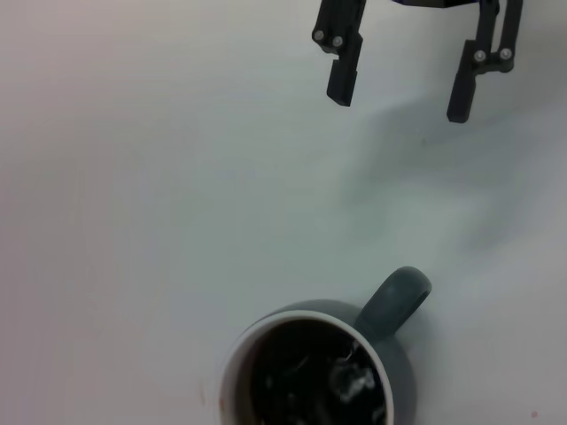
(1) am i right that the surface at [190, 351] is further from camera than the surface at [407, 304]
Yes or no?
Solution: yes
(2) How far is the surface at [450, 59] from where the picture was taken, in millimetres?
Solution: 336 millimeters
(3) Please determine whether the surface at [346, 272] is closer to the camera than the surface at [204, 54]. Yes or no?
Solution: yes
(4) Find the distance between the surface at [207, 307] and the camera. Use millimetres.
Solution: 349 millimeters
